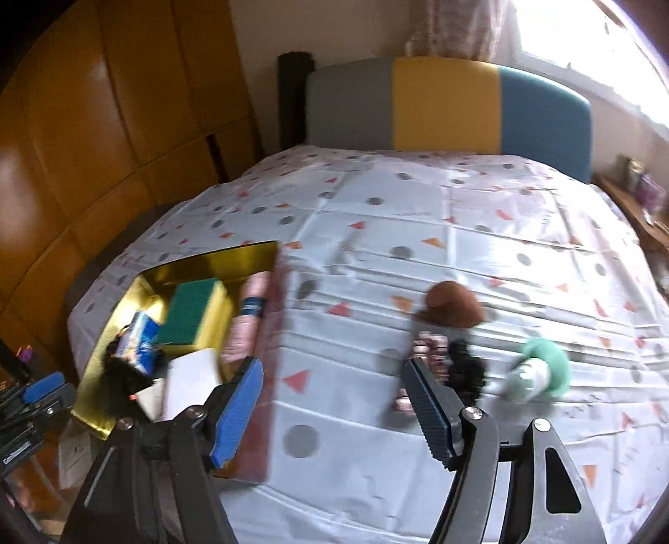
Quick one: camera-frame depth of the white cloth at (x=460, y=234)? Somewhere near 14.6 inches.
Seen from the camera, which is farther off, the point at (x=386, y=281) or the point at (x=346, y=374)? The point at (x=386, y=281), it's more distant.
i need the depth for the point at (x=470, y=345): Depth: 9.5 inches.
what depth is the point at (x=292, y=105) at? It's roughly 36.3 inches from the lens.
